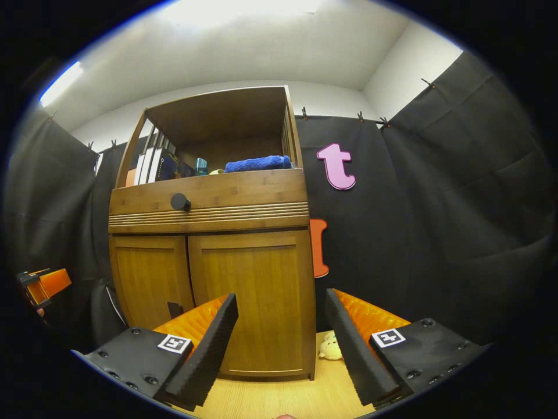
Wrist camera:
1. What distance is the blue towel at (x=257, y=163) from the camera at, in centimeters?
47.5 centimeters or so.
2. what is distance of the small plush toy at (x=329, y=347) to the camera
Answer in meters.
Looks like 0.557 meters.
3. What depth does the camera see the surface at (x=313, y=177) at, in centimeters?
The camera is 91.4 centimeters from the surface at (x=313, y=177).
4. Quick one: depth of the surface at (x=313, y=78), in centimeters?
Its depth is about 176.0 centimeters.
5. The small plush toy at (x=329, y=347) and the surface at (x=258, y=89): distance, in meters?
It's about 1.203 meters.
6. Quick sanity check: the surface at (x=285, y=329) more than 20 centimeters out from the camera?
yes
